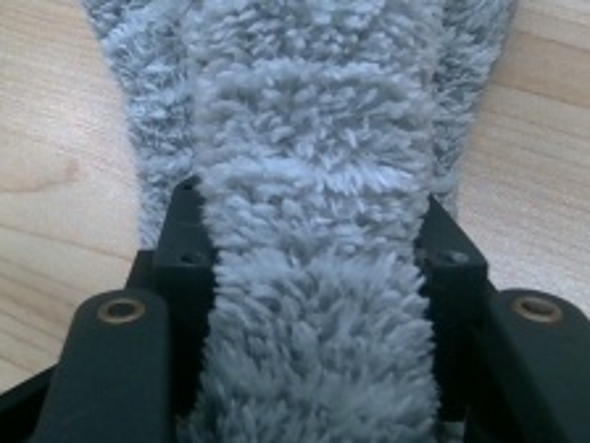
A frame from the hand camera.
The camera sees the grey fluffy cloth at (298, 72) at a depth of 7.2cm.
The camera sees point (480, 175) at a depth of 12.2cm.
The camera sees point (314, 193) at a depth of 7.4cm.
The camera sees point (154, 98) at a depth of 9.6cm.
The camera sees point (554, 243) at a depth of 11.7cm.
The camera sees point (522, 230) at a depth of 11.8cm.
